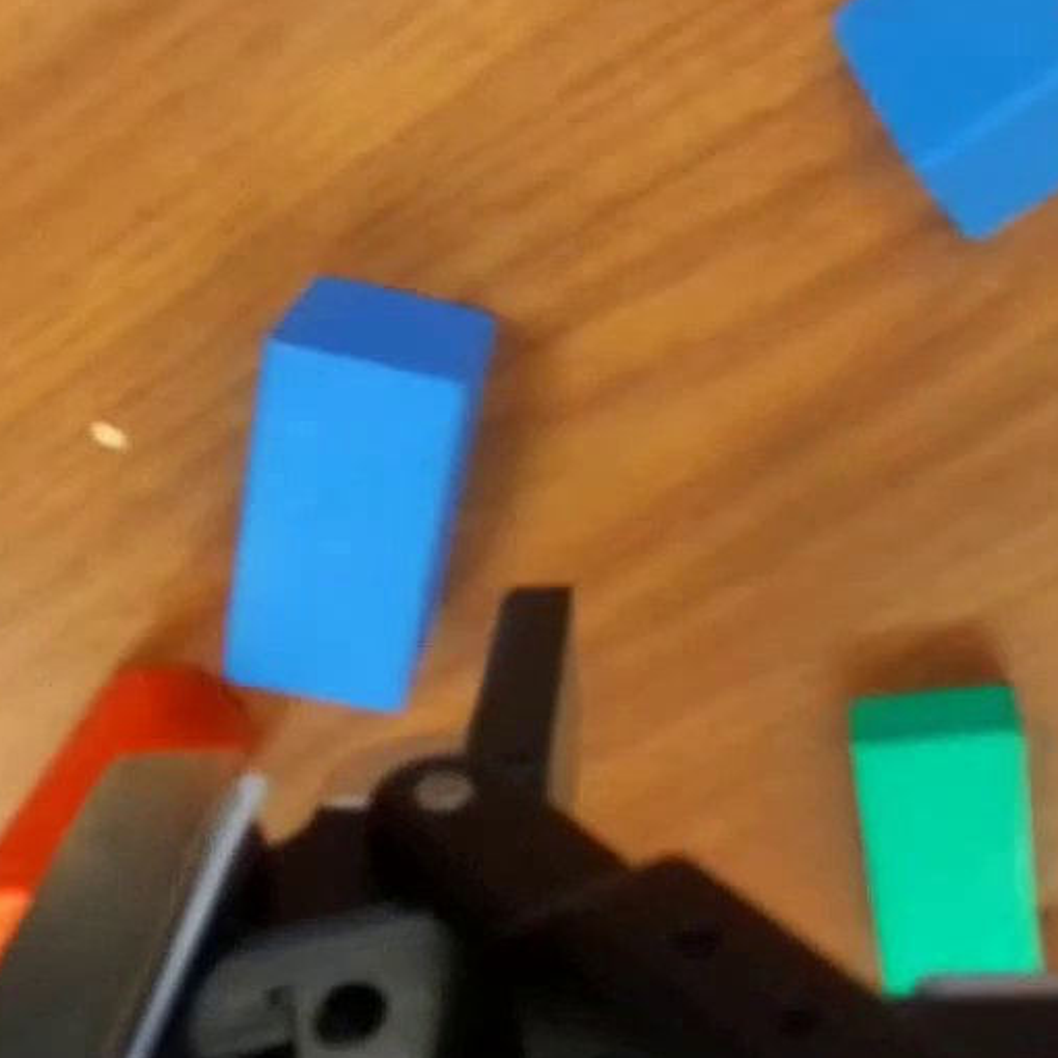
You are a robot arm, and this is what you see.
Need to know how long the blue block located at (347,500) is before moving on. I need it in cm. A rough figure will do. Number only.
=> 6
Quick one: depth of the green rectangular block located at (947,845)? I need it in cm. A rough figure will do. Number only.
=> 27
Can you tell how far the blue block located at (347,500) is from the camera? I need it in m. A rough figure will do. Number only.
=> 0.22
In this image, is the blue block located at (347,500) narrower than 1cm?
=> No.
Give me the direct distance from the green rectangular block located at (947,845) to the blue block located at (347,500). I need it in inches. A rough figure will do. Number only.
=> 5
